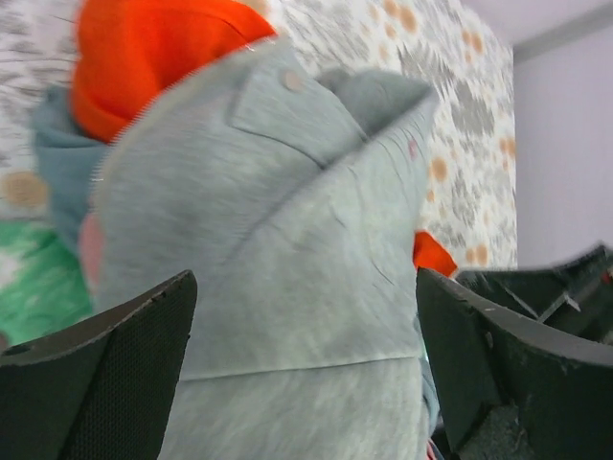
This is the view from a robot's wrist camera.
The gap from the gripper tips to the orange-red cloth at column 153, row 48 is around 18.8 centimeters.
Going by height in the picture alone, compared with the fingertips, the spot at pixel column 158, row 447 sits lower.
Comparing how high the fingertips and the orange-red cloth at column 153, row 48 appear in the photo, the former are lower.
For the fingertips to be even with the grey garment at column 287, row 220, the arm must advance 5.3 centimeters.
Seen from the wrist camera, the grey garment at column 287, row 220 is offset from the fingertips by 1.1 centimeters to the left.
